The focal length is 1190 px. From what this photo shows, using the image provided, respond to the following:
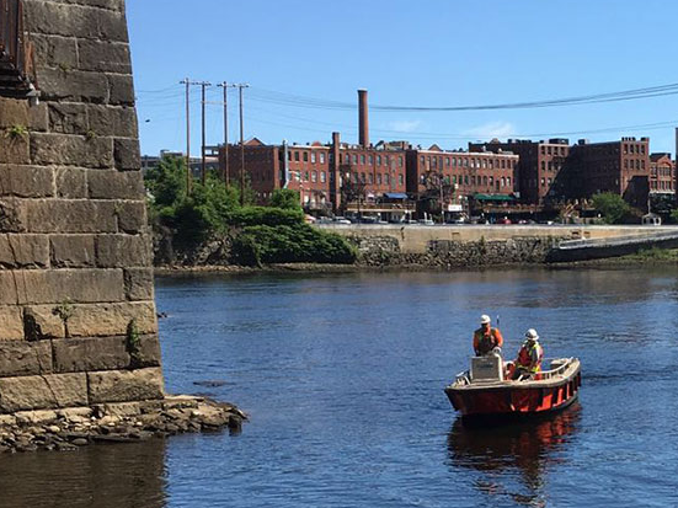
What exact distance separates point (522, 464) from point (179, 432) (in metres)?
7.84

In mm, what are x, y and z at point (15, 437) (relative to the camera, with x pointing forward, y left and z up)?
(24600, 6628, -3759)

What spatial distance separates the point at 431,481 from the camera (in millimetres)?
24821

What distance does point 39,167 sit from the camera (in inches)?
984

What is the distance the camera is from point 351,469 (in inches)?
1020

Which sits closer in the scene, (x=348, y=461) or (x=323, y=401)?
(x=348, y=461)

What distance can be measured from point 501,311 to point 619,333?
15.4 metres

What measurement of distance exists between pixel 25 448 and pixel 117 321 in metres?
3.25

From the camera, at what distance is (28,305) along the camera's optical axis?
2469cm

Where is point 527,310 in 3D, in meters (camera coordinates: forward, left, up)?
(71.73, -11.40, -3.43)

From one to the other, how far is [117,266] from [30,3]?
5.82 m

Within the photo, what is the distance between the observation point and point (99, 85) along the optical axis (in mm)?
26046

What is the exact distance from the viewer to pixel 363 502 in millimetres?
22870

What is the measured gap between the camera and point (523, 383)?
30855mm

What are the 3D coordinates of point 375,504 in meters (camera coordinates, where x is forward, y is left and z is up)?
(22.69, -0.71, -4.80)

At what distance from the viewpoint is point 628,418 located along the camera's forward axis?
1276 inches

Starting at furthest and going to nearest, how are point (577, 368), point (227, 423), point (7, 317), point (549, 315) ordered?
point (549, 315)
point (577, 368)
point (227, 423)
point (7, 317)

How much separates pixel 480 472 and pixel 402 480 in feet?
6.47

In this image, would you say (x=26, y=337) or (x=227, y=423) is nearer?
(x=26, y=337)

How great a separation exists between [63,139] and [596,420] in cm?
1613

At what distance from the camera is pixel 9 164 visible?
81.0 ft

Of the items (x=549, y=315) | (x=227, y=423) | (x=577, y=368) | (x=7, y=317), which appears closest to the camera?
(x=7, y=317)
